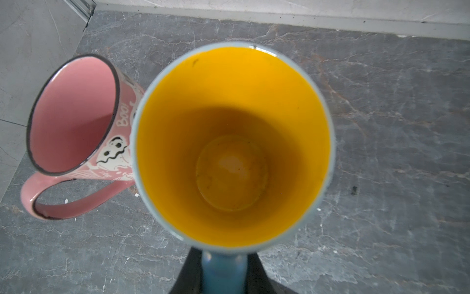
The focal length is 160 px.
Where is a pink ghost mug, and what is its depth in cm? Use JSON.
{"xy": [82, 114], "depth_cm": 15.4}
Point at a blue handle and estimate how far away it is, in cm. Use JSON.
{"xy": [224, 268], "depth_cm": 6.6}
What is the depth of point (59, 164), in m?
0.124
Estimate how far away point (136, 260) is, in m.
0.207
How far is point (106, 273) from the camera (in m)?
0.214
